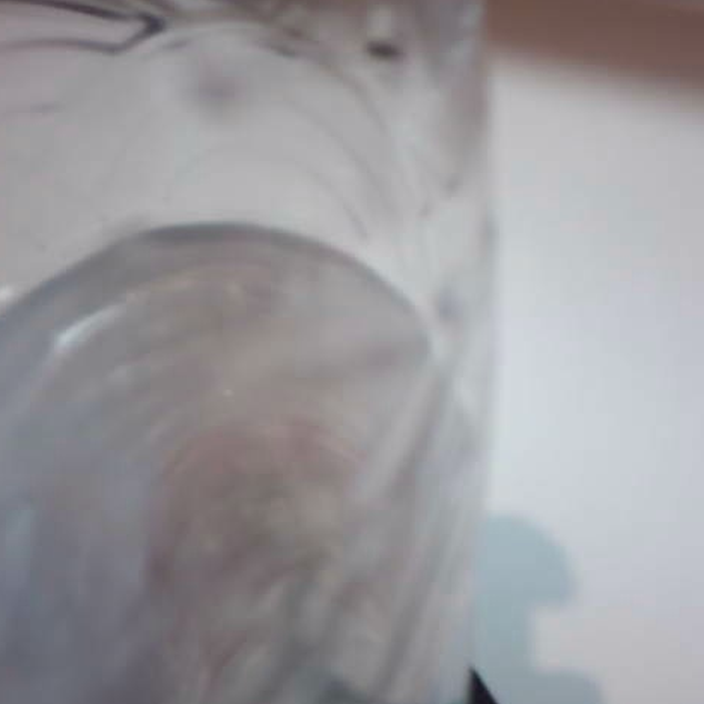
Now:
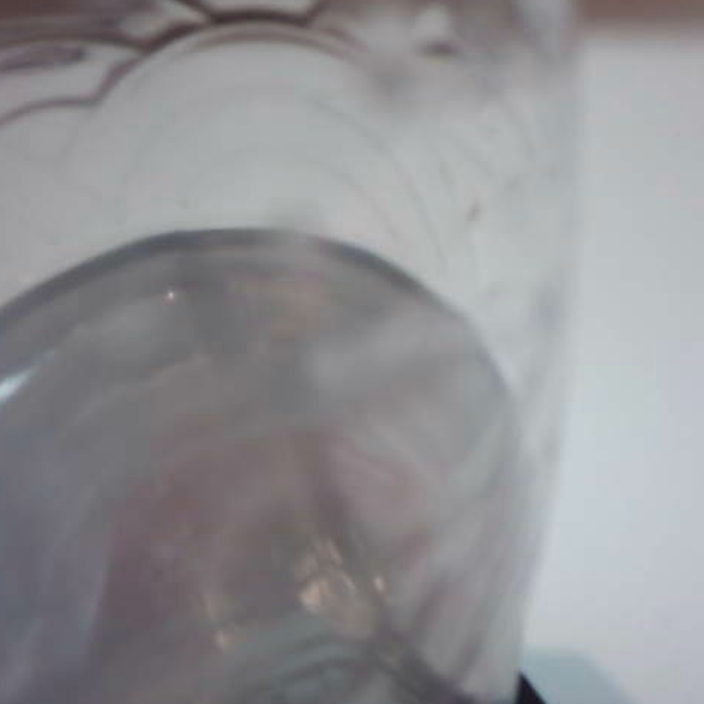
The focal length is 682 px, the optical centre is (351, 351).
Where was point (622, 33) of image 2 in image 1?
out of view
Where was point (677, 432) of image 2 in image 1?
out of view
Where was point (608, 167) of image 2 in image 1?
out of view
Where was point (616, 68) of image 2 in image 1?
out of view
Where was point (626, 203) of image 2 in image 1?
out of view
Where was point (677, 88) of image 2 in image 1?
out of view
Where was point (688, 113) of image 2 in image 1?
out of view
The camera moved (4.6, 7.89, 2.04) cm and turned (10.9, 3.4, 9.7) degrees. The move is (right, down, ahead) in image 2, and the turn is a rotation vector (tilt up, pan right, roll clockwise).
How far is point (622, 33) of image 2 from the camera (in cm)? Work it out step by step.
In image 1: out of view, so can't triangulate
Estimated depth ≈ 36.0 cm
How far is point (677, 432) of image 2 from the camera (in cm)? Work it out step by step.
In image 1: out of view, so can't triangulate
Estimated depth ≈ 21.1 cm
